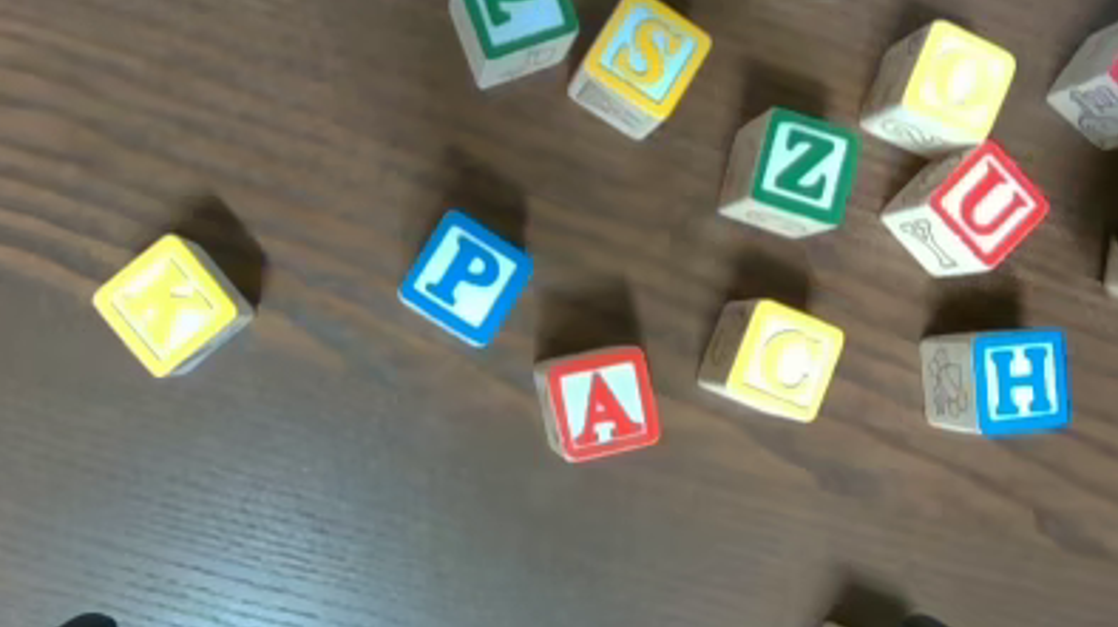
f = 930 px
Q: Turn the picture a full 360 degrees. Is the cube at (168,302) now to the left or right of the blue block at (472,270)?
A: left
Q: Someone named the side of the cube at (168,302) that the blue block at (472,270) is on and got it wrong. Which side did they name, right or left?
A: left
